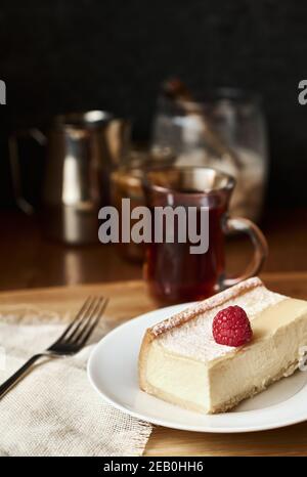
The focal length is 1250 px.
Prompt: Exceeds 5 cm in width: the raspberry at (231, 327)? Write 1 for yes and 0 for no.
Response: 0

Prompt: Do you know how wide the glass mug handle at (256, 243) is? Reply in plain English.
Response: About 3.1 cm.

Prompt: Which one is more distant from the lens: the glass mug handle at (256, 243) or the raspberry at (231, 327)? Reply in plain English.
Response: The glass mug handle is the more distant one.

Prompt: will need to grip the glass mug of tea at (177, 255), how wide is it
Reply in plain English.
Response: Looks like 9.3 cm.

